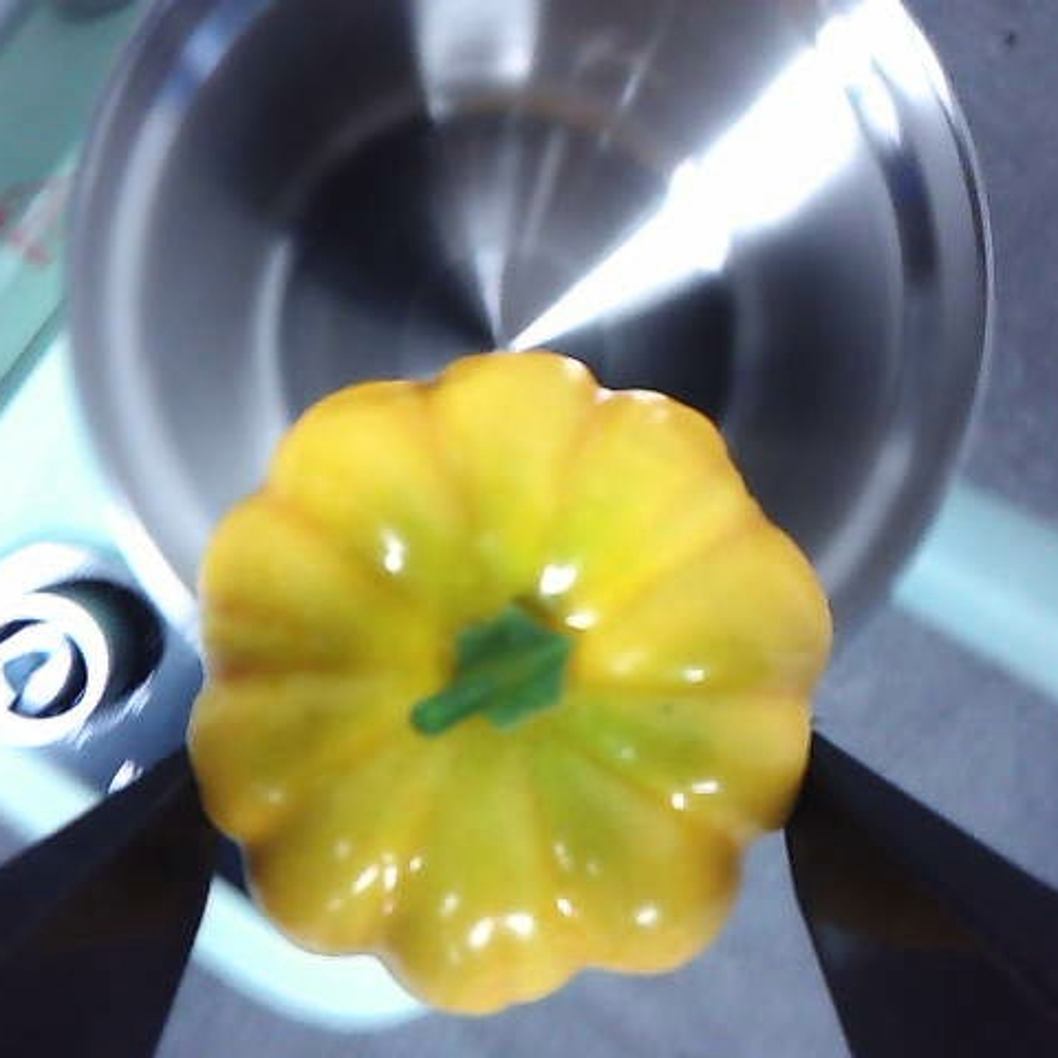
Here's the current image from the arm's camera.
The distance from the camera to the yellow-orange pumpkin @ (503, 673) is 0.106 m.
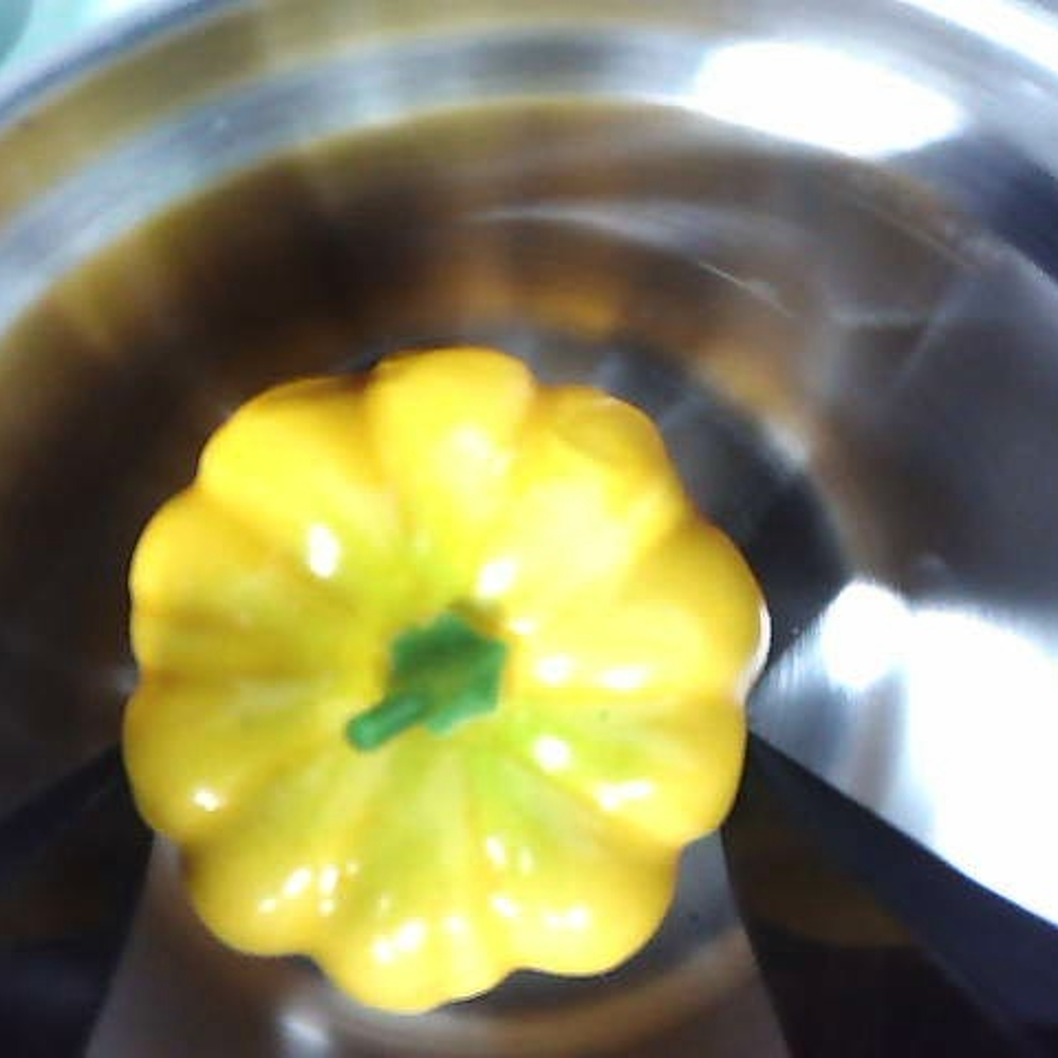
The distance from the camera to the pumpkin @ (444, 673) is 0.103 m.
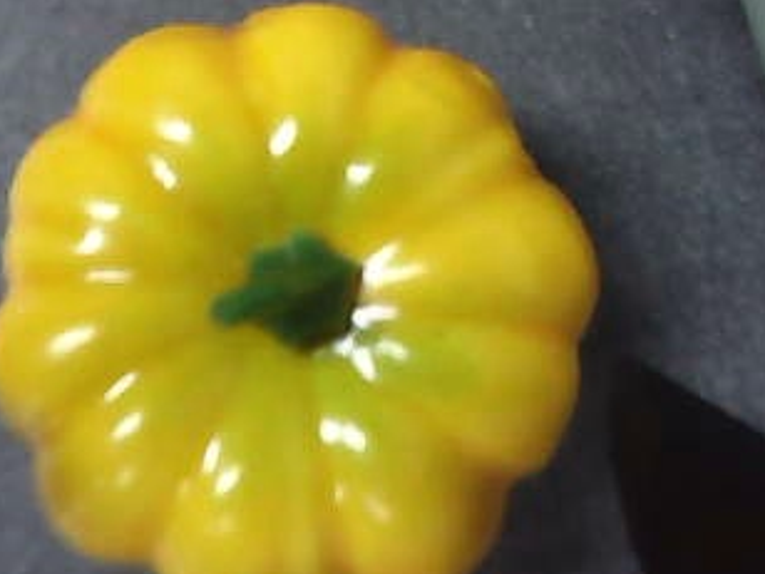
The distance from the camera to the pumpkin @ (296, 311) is 0.129 m.
